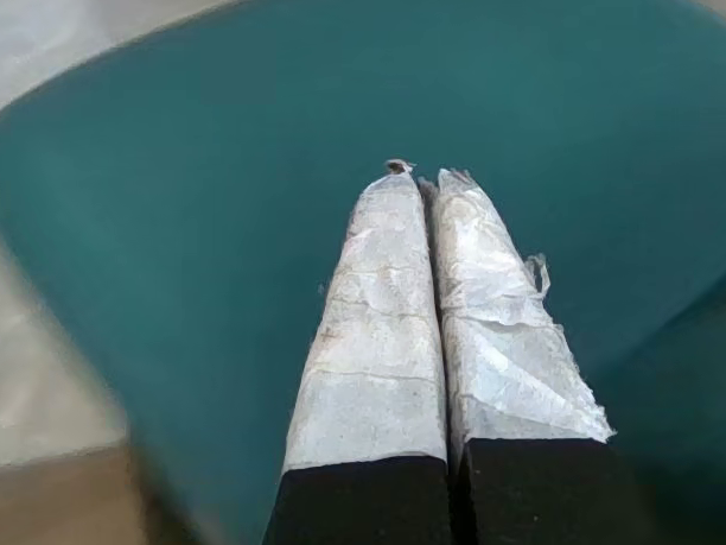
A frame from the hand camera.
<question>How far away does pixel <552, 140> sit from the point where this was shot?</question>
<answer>Pixel <552, 140> sits about 37.1cm away.</answer>
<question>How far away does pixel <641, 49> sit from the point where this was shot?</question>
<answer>Pixel <641, 49> sits about 41.8cm away.</answer>
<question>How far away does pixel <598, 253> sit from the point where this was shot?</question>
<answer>Pixel <598, 253> sits about 32.6cm away.</answer>
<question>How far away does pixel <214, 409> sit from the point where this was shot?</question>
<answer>Pixel <214, 409> sits about 29.0cm away.</answer>
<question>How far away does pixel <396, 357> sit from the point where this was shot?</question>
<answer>Pixel <396, 357> sits about 9.7cm away.</answer>
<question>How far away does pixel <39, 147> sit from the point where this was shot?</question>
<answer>Pixel <39, 147> sits about 37.0cm away.</answer>
